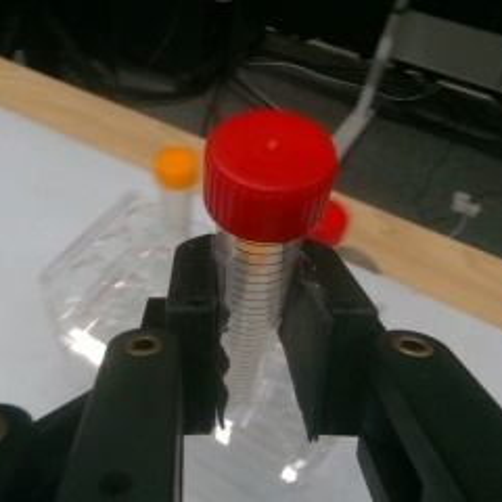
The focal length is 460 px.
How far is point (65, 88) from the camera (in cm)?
51.5
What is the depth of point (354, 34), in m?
1.951
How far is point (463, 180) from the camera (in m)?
1.476
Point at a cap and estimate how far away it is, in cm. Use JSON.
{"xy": [270, 151], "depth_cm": 6.0}
